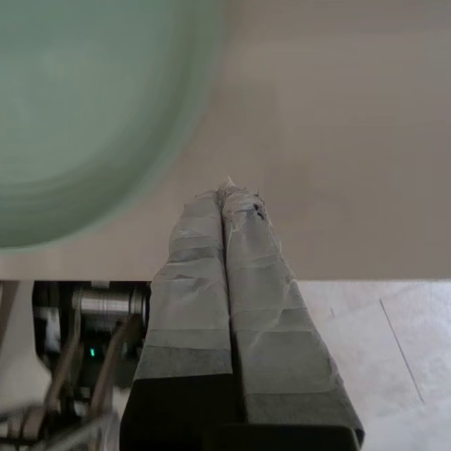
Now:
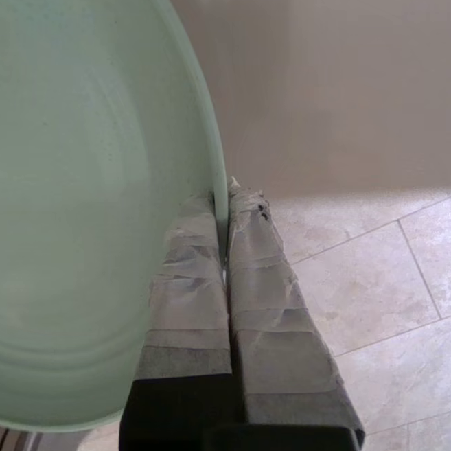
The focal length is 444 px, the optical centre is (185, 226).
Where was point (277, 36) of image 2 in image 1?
[278, 161]
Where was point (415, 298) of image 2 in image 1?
[397, 379]
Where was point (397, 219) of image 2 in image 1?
[379, 299]
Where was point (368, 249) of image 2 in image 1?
[352, 327]
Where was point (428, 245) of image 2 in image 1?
[409, 327]
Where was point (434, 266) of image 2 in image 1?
[415, 348]
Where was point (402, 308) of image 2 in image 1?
[385, 389]
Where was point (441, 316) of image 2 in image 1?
[423, 400]
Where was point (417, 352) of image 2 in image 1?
[399, 435]
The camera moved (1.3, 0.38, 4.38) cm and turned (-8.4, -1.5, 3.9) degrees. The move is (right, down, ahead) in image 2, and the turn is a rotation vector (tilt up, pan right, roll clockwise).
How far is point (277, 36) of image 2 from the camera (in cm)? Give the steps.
In image 1: (278, 161)
Lens distortion: small
Without the rotation = (278, 161) rotated by (8.4, 1.5, -3.9) degrees = (287, 85)
Parallax in y = 85 − 36 = 49 px
Pixels from centre = 85 − 226 = -141 px
Depth = (focal length × move down − pixels from centre × move ahead) / parallax = (444 × 0.38 − (-141) × 4.38) / 49 = (168.72 − (-617.58)) / 49 = 786.3 / 49 = 16.0 cm
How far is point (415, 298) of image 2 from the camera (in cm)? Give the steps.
In image 1: (397, 379)
Lens distortion: small
Without the rotation = (397, 379) rotated by (8.4, 1.5, -3.9) degrees = (411, 296)
Parallax in x = 411 − 415 = -4 px, too small to triangulate
Depth ≈ 117.5 cm
